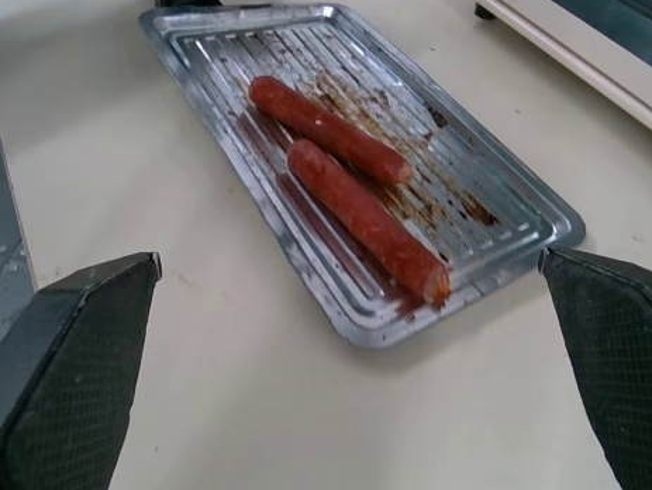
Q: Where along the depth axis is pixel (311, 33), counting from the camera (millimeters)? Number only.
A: 385
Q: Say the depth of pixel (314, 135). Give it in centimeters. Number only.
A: 29.4
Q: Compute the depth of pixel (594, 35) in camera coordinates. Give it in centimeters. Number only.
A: 36.0
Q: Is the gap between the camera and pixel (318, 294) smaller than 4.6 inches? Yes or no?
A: No
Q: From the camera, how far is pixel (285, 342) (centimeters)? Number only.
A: 23.7
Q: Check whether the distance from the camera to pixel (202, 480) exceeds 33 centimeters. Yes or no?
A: No
